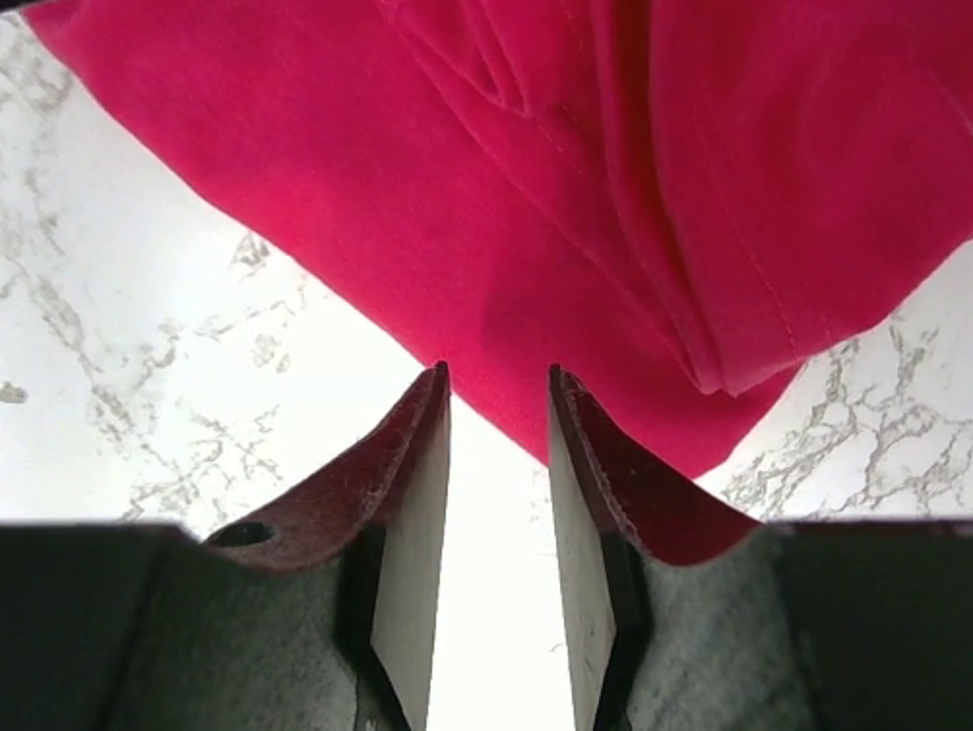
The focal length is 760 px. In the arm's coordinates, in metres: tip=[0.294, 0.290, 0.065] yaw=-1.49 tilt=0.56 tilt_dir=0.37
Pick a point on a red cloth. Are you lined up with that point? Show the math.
Red cloth: at (615, 95)
Going straight down, the gripper lands at: (517, 335)
Error right in the image ≈ 0.022 m
Error up in the image ≈ 0.055 m
Image right, in the arm's axes = (cos(yaw), sin(yaw)) = (cos(-1.49), sin(-1.49)) = (0.081, -0.997)
Image up, in the arm's axes = (-sin(yaw), cos(yaw)) = (0.997, 0.081)
Move = error right × image right + error up × image up = 0.022 × (0.081, -0.997) + 0.055 × (0.997, 0.081) = (0.057, -0.017) m
Target = tip + move = (0.294, 0.290) + (0.057, -0.017) = (0.351, 0.273) m
Length of the move = √(0.057² + (-0.017)²) = 0.059 m
Lined up (within 0.02 m)? 0.059 ≥ 0.02, so no
